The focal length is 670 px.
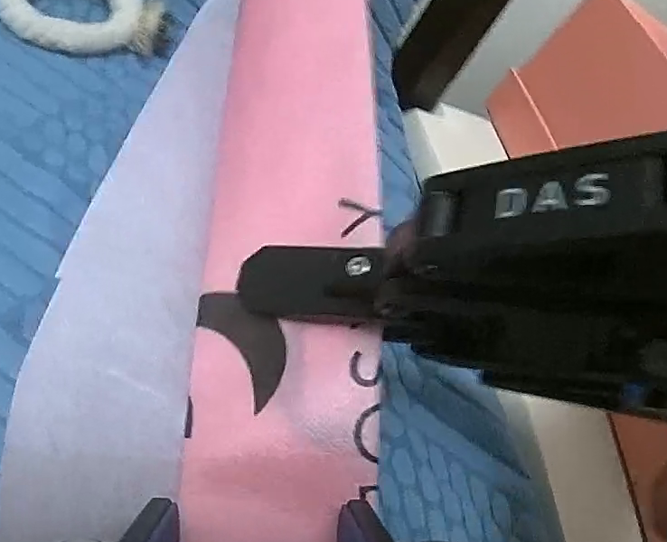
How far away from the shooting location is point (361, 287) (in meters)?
0.18

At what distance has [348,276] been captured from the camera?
0.599ft

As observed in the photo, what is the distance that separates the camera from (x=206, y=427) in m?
0.17

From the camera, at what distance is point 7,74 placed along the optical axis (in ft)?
0.88

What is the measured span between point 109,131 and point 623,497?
297 mm

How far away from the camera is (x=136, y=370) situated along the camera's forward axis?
0.20 metres

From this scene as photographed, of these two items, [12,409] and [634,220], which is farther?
[12,409]

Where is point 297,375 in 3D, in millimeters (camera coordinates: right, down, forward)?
(-9, 28, 181)

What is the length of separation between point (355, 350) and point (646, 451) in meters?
0.21

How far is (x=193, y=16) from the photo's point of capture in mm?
346

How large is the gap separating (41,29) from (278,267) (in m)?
0.19

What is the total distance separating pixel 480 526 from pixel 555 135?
264 millimetres

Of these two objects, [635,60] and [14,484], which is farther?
[635,60]

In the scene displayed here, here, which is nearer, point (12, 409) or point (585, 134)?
point (12, 409)

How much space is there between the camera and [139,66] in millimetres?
315

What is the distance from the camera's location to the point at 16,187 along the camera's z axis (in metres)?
0.24

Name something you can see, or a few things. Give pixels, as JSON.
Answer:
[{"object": "pink pouch", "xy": [298, 172]}]

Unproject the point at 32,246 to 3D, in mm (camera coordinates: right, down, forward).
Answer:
(-105, -11, 225)
